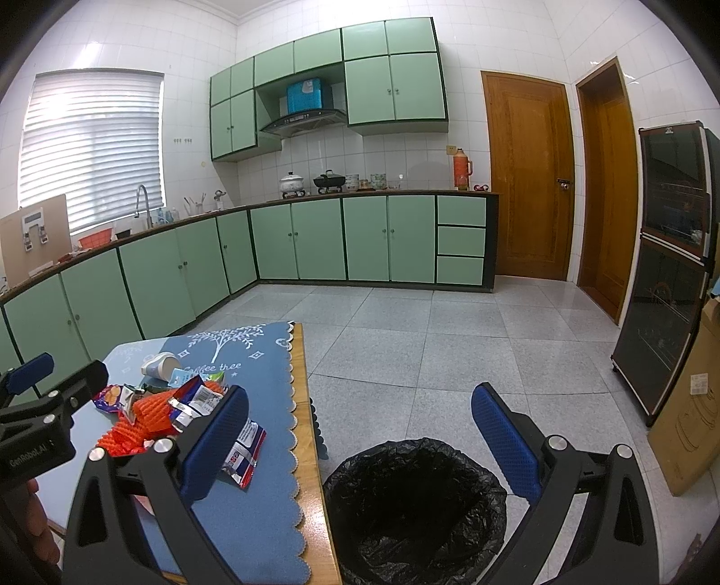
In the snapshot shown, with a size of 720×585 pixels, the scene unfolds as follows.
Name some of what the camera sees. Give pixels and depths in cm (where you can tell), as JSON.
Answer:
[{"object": "dark glass cabinet", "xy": [666, 270]}, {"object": "cardboard box", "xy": [689, 405]}, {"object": "black-lined bin", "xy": [414, 504], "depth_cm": 51.8}, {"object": "tiled floor", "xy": [450, 342], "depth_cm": 142.9}]

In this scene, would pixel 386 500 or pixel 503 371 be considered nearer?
pixel 386 500

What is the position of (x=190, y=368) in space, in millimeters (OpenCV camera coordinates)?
(-338, 122, 467)

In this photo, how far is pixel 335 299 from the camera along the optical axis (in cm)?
209.7

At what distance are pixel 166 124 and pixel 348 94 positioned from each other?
1.689 m

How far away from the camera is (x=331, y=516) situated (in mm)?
402

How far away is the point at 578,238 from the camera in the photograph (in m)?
1.953

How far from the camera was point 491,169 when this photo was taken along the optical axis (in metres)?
2.055

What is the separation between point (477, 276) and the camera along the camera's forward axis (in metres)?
1.977

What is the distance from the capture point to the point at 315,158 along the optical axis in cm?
245.5

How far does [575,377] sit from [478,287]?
1.126m

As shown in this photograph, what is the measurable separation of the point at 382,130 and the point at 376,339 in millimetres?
1774

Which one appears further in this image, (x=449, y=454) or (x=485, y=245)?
(x=485, y=245)

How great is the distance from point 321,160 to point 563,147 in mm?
2376

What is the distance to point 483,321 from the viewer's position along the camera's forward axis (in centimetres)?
161.7

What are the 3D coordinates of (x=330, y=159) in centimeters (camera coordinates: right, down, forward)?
(-29.1, -143.7, 242.3)

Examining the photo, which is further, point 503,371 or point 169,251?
point 169,251

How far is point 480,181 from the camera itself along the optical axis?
83.75 inches
